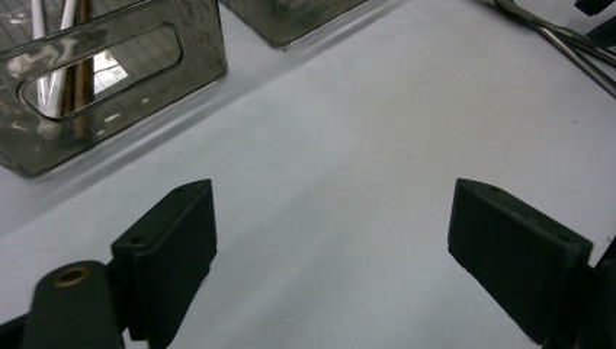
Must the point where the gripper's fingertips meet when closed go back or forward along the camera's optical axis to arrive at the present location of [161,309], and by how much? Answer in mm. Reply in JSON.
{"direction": "back", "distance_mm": 45}

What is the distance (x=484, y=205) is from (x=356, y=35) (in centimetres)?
23.1

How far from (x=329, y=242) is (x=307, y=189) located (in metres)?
0.04

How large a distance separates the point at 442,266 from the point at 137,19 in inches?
8.60

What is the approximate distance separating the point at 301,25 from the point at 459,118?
5.72 inches

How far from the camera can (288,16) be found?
23.7cm

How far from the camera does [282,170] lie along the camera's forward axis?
20.9 cm

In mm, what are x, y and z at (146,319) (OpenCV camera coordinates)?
(-34, 31, 66)

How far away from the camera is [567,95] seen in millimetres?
264

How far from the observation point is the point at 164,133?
0.702ft

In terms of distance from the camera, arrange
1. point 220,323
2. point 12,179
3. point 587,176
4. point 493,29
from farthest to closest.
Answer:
point 493,29 > point 587,176 > point 12,179 > point 220,323

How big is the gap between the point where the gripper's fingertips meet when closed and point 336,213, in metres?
0.09

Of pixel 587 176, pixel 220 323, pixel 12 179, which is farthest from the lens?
pixel 587 176

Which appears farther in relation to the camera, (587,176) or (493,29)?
(493,29)

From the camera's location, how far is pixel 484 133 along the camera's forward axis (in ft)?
0.78

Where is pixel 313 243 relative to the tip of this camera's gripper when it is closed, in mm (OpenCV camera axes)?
(-7, 34, 75)

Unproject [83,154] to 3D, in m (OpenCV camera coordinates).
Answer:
(-0.145, -0.013, 0.202)

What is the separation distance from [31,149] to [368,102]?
21.5cm

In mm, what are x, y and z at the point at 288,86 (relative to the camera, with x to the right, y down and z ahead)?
(-15, -68, 242)

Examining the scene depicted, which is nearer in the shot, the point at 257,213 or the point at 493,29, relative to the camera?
the point at 257,213

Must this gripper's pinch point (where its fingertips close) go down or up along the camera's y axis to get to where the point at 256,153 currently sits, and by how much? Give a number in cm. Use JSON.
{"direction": "up", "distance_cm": 2.2}

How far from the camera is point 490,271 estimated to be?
8.3 centimetres

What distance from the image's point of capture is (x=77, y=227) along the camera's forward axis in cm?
18.1

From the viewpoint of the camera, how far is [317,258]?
0.608 ft

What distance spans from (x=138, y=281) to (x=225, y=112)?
6.98 inches

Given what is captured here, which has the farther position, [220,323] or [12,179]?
[12,179]

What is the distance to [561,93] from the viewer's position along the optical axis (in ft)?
0.87
